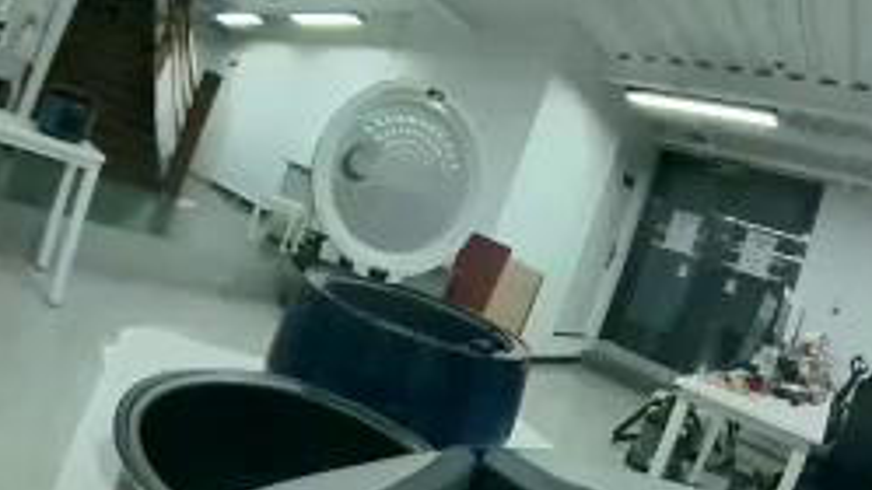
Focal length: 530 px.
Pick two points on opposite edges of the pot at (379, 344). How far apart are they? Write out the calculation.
Actual span: about 25.3 cm
Edges: (291, 306), (518, 409)
Span in pixels = sqrt((518 - 291)^2 + (409 - 306)^2) = 249 px
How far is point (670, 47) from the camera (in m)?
3.955
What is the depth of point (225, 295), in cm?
339.3
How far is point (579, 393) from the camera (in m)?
4.260
